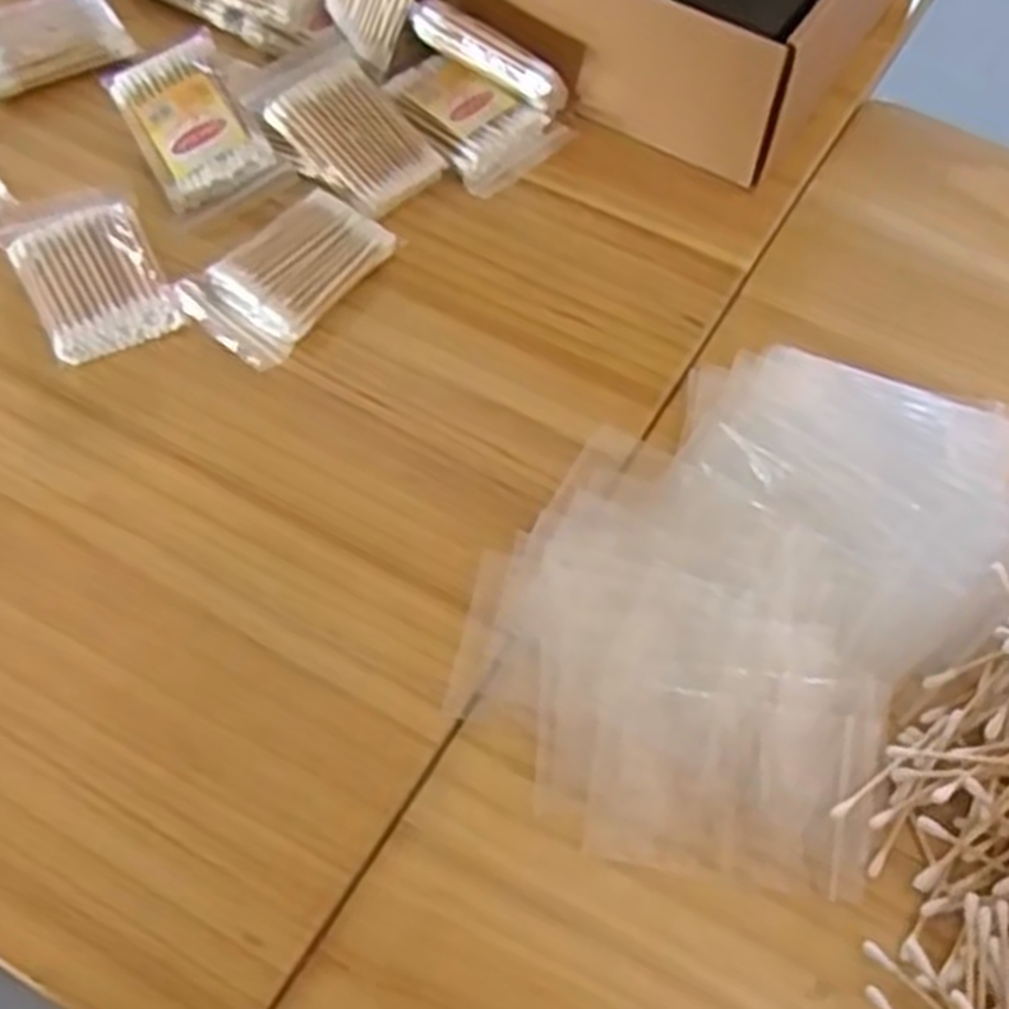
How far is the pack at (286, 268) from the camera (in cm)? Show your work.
Edge pixels: (212, 339), (348, 205)
True span ≈ 8.9 cm
Apparent span = √((348 - 212)² + (339 - 205)²) = 191 px
Focal length ≈ 1090 px
Distance from the camera = focal length · true span / apparent span = 1090 · 8.9 / 191 = 50.8 cm
